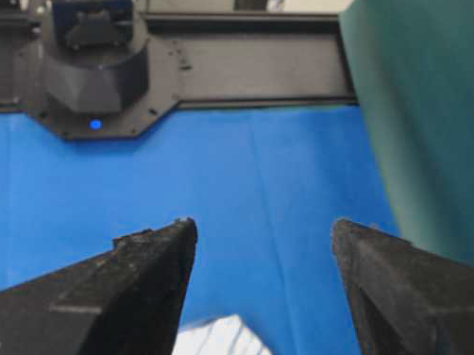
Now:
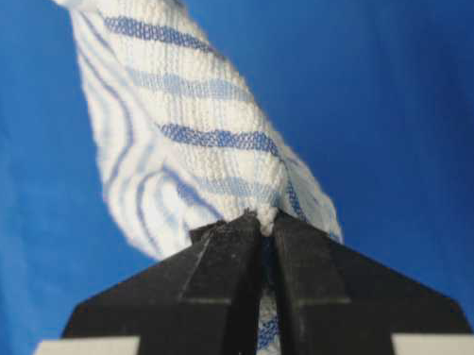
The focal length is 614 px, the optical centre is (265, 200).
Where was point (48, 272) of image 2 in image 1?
out of view
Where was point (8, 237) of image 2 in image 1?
out of view
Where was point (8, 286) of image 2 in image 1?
out of view
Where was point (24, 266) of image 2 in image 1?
out of view
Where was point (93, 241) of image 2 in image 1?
out of view
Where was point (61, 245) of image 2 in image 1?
out of view
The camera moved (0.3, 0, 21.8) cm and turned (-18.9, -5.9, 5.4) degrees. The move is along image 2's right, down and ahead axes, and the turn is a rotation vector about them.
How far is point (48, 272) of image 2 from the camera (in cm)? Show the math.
Same point in image 1: out of view, so can't triangulate
Depth by eye ≈ 37.1 cm
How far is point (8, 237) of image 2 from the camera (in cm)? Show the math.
Same point in image 1: out of view, so can't triangulate
Depth by eye ≈ 36.9 cm
